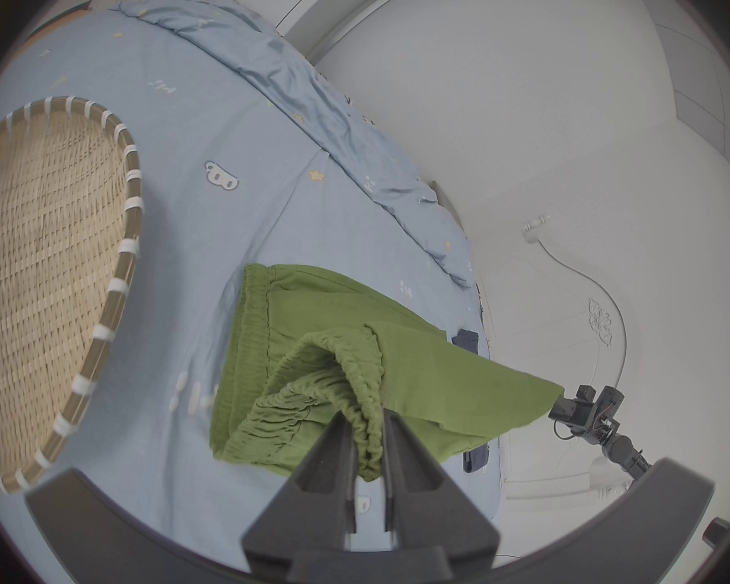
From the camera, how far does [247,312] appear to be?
0.620 feet

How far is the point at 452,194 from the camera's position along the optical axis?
1547 millimetres

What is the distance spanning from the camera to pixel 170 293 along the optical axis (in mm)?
151

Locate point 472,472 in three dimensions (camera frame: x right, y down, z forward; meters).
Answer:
(0.303, 0.508, 0.446)

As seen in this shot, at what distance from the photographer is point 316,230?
0.331 meters

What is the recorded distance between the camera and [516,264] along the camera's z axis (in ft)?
3.473

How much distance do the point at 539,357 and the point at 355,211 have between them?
0.978 metres

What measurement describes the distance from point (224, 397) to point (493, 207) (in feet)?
6.050

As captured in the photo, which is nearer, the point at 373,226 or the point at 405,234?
the point at 373,226

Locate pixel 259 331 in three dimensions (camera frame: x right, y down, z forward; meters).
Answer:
(-0.100, 0.037, 0.189)

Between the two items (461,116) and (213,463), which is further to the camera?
(461,116)

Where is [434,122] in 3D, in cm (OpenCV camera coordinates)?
(44.7, -110.4, 114.4)

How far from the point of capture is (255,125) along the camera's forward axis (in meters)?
0.301

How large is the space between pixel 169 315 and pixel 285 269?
0.131m

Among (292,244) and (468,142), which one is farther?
(468,142)

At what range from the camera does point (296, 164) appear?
1.146ft

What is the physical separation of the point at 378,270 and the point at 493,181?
1585 millimetres

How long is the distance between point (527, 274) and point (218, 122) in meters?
1.337

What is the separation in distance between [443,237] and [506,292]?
0.610 meters

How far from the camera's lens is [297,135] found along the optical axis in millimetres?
384

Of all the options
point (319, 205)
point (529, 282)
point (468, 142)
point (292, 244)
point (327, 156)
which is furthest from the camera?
point (468, 142)

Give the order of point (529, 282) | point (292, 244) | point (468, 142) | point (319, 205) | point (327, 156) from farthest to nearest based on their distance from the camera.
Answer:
point (468, 142) > point (529, 282) > point (327, 156) > point (319, 205) > point (292, 244)

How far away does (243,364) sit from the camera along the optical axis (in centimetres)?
16.6
